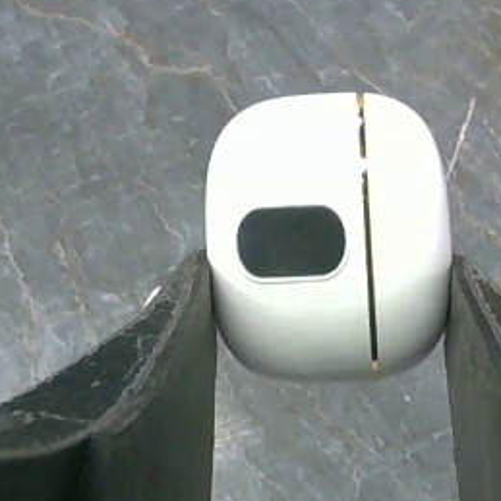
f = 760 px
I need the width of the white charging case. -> I'd estimate 4.2cm.
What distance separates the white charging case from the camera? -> The white charging case sits about 13.0cm away.
